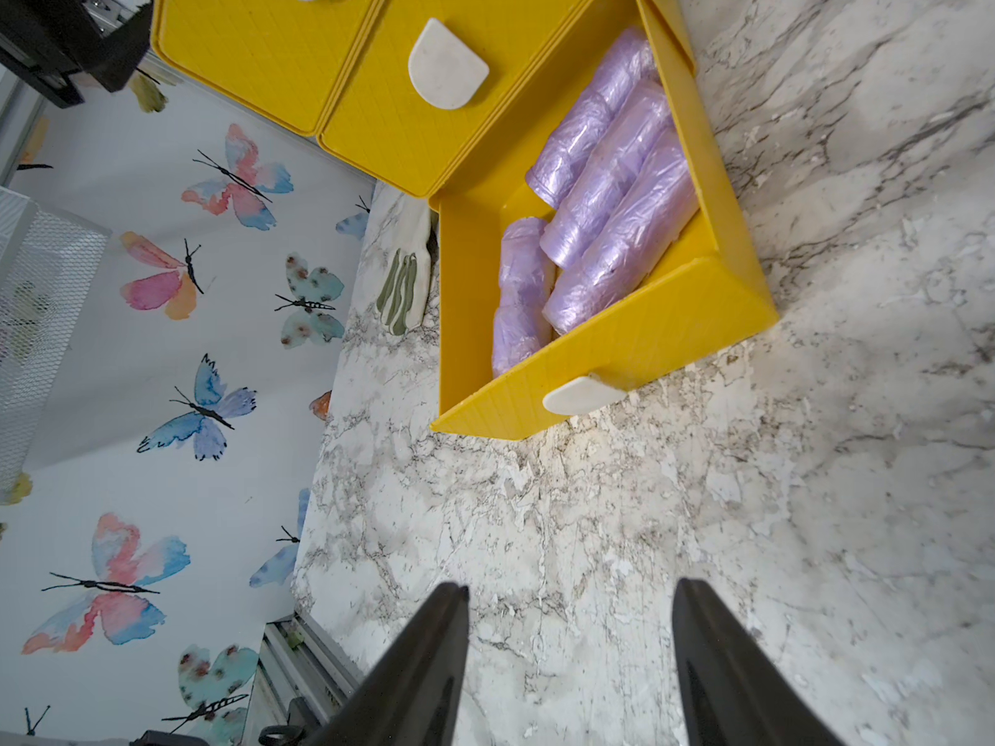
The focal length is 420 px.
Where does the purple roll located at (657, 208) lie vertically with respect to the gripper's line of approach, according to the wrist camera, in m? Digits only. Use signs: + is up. 0.063
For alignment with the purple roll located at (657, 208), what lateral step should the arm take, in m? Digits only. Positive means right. 0.046
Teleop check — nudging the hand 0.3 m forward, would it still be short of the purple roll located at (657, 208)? No
